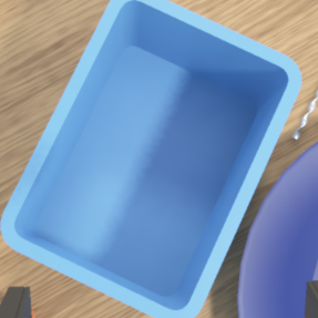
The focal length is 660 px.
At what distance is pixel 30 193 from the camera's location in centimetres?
30.1

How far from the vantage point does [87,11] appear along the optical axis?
0.39 meters

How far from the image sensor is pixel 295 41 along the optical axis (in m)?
0.39

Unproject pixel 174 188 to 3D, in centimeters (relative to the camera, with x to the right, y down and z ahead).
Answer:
(0.9, 1.7, 37.3)

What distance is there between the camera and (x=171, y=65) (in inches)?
15.02

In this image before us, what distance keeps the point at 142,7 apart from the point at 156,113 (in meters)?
0.08

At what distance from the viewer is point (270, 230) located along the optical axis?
13.99 inches

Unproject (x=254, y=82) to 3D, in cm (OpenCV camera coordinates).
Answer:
(5.0, -4.0, 34.8)

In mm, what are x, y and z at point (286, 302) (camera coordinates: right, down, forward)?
(70, 78, 361)

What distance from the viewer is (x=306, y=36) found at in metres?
0.39

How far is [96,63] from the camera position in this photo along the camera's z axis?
315 millimetres

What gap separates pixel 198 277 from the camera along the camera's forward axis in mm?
299

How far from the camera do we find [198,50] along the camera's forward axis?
0.34m
